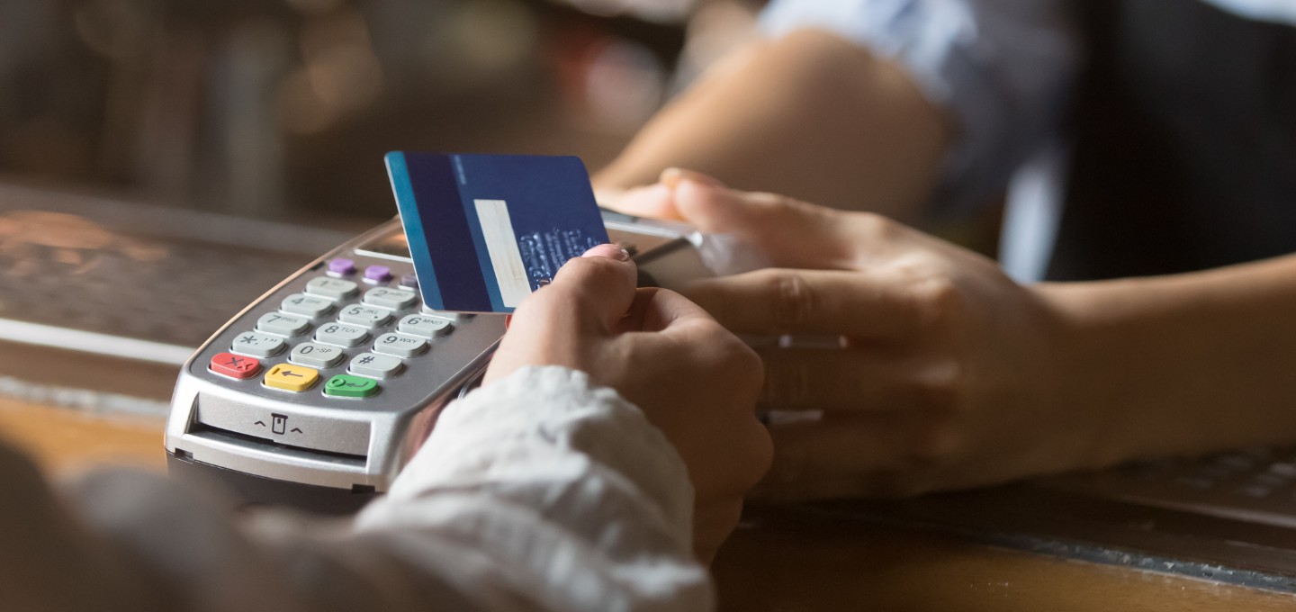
Question: Please give distance of the blue credit card seen at (492, 224) from the credit card payment terminal seen at (349, 371). Answer in a sentence.
Answer: They're about 0.079 meters apart.

Question: I want to know how far the terminal keypad seen at (338, 337) is from the point at (1155, 361). Answer in a sentence.
Answer: My estimate is 0.359 meters.

Question: Is it more than 1 meter from the camera to the blue credit card? (Y/N)
Answer: N

Question: the camera and the credit card payment terminal more than 1.2 meters apart? (Y/N)
Answer: N

Question: Guess how far the point at (1155, 361) is from the lens. Answer in a sentence.
Answer: That's 0.708 meters.

Question: Looking at this photo, would you say the terminal keypad is nearer to the camera than the point at (1157, 425)? (Y/N)
Answer: Y

Question: camera to the point at (143, 409) distance pls
Answer in a sentence.
Answer: I'd say 0.660 meters.

